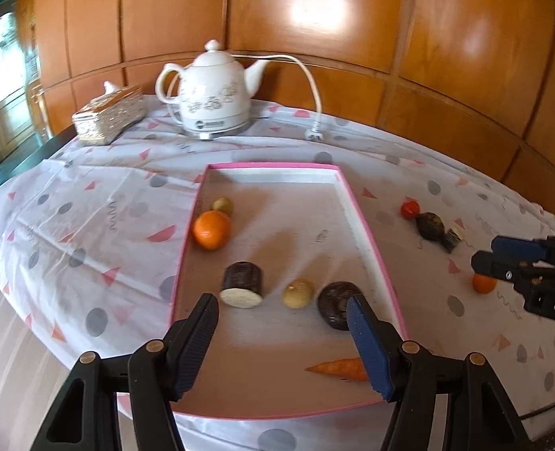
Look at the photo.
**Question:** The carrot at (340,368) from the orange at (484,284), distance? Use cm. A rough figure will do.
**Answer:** 23 centimeters

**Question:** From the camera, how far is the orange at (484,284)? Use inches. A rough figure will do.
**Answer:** 9 inches

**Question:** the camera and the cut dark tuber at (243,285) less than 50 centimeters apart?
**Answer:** yep

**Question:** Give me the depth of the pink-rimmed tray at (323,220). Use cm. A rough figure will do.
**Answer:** 30 centimeters

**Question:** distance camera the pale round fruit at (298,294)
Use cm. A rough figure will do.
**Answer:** 20 centimeters

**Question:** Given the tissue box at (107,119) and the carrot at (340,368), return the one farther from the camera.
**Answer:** the tissue box

